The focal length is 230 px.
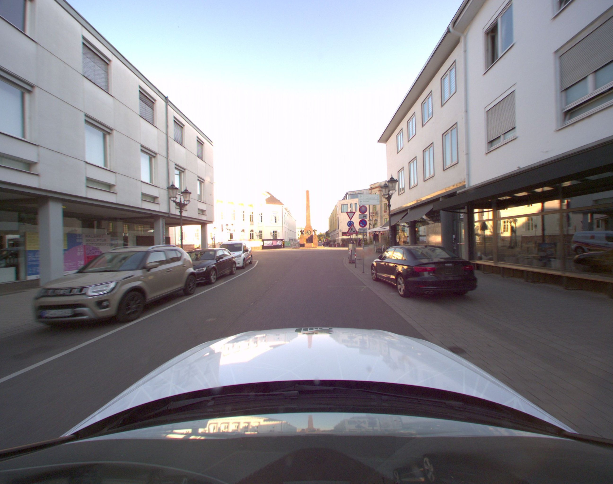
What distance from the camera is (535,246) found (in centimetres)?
1024

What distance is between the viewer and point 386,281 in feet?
24.8

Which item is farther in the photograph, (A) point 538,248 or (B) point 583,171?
(A) point 538,248

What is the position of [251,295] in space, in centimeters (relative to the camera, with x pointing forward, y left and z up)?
(664, 173, -156)

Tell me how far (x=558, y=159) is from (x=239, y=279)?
11.2 meters

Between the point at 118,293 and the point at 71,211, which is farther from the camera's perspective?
the point at 71,211

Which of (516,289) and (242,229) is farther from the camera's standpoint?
(242,229)

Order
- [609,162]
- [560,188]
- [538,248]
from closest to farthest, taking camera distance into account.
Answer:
[609,162], [560,188], [538,248]

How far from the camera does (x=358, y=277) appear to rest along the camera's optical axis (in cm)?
996

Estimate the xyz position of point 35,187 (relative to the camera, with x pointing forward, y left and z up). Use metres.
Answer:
(8.34, 10.01, 1.90)

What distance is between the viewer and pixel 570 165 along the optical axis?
16.2ft

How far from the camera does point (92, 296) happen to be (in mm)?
4300

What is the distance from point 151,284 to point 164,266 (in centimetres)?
72

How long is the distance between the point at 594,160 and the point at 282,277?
30.7 feet

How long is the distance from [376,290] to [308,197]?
40393 millimetres

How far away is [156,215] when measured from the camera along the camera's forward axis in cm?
1520

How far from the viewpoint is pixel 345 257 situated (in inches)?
807

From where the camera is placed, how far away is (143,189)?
13576mm

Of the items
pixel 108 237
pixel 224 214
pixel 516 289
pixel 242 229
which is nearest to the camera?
pixel 516 289

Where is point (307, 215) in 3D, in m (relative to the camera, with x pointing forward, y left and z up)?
(46.10, 0.69, 5.00)

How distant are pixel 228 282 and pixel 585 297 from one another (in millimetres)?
10585

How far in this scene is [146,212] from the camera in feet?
45.7

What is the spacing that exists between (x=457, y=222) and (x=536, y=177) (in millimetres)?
7195
